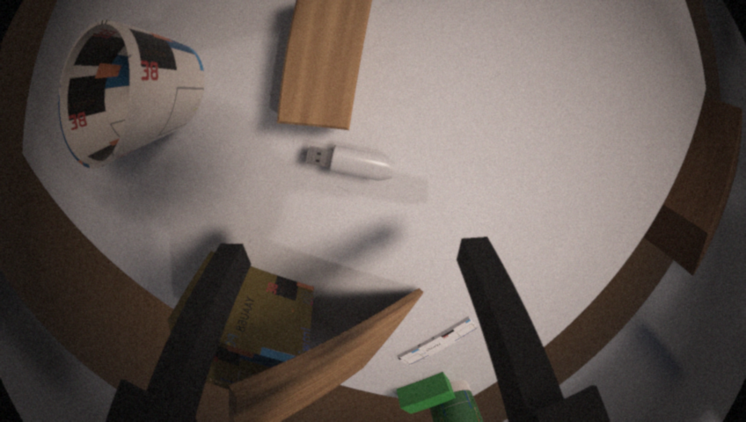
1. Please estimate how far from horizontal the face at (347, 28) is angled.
0 degrees
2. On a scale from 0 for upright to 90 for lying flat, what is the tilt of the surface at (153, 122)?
3 degrees
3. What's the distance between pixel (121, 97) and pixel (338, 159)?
13 cm
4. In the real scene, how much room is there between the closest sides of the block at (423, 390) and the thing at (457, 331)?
5 cm
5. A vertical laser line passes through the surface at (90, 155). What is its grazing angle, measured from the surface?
2 degrees
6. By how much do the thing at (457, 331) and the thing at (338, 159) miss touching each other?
15 cm
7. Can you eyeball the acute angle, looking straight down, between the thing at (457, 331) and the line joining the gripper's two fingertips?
35 degrees
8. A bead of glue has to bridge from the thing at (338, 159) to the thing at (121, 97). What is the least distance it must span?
6 cm
